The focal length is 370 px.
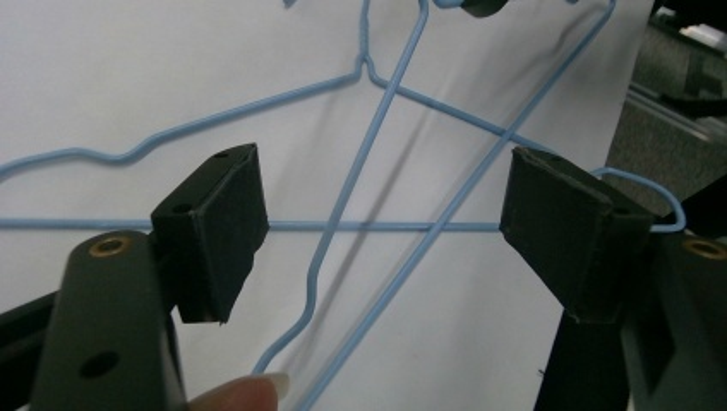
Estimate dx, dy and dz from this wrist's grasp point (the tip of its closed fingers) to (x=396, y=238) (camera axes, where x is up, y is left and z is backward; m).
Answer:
(-0.023, -0.014, -0.099)

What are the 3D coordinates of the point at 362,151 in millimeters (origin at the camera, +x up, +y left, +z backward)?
(32, 1, -222)

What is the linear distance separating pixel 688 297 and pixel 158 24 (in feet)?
0.932

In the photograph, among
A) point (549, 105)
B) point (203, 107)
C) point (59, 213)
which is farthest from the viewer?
point (549, 105)

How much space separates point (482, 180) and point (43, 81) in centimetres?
26.1

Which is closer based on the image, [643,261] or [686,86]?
[643,261]

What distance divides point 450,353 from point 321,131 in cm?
14.3

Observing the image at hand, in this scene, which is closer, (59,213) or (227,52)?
(59,213)

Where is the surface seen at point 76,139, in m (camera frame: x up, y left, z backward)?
(0.036, 0.156, -0.200)

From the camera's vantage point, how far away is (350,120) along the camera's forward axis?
0.754ft

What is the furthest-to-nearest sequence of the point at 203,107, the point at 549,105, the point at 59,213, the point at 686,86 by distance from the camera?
the point at 686,86, the point at 549,105, the point at 203,107, the point at 59,213

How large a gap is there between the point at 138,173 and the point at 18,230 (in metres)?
0.058

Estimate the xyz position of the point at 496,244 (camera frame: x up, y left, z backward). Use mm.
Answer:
(-22, -76, -214)

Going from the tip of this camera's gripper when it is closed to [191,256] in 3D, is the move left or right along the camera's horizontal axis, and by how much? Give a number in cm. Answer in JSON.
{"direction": "left", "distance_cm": 4.1}

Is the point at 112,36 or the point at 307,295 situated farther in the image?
the point at 112,36

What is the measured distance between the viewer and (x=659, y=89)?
44.30 inches

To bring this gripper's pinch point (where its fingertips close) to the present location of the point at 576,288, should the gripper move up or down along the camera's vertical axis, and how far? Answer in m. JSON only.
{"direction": "down", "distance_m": 0.023}

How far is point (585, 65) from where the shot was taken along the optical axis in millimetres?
274

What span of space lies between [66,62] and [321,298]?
202 millimetres

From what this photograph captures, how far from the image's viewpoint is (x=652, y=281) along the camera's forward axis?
0.232 feet

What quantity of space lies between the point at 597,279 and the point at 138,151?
8.54 inches

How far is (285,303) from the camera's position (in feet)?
0.609

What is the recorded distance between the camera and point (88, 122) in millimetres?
204

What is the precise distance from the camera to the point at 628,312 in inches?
3.04

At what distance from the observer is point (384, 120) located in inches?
9.19

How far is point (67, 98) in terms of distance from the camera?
0.208m

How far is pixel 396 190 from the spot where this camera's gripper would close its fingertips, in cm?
11.1
